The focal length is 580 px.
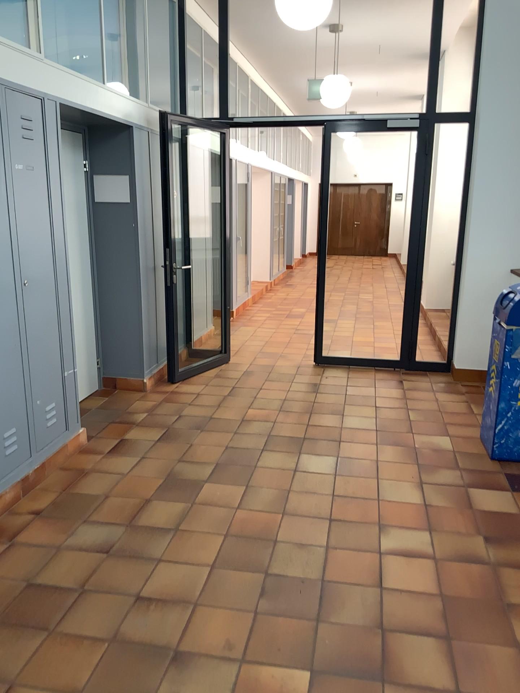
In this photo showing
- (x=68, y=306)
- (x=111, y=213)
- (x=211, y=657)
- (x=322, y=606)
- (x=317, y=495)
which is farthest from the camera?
(x=111, y=213)

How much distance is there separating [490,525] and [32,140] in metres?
3.13

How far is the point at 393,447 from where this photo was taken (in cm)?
388

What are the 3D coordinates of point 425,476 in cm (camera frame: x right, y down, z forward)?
(100, 83, 346)

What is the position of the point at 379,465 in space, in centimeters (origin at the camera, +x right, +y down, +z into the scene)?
(75, 79, 360)

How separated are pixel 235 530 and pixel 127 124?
129 inches

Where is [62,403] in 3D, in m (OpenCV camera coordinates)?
(-1.22, 0.40, 3.59)

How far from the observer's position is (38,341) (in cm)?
324

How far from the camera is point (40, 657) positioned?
2064 millimetres

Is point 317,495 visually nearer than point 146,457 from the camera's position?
Yes

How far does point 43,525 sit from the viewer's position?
2.89 metres

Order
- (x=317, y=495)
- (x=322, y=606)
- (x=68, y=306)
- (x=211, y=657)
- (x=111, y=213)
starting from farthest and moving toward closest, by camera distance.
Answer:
(x=111, y=213)
(x=68, y=306)
(x=317, y=495)
(x=322, y=606)
(x=211, y=657)

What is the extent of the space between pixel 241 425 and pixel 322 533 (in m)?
1.51

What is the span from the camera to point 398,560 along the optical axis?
2.64 m

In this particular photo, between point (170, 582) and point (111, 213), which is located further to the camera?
point (111, 213)

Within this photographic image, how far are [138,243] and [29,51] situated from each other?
1907 millimetres

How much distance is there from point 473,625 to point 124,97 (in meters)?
3.98

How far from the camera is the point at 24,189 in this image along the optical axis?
306 centimetres

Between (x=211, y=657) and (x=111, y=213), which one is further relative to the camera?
(x=111, y=213)

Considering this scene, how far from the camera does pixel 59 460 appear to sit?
3.58 meters

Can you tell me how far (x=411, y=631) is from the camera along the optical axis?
2.21 meters

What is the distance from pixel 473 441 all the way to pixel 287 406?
4.69 ft

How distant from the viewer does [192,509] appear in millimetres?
3076
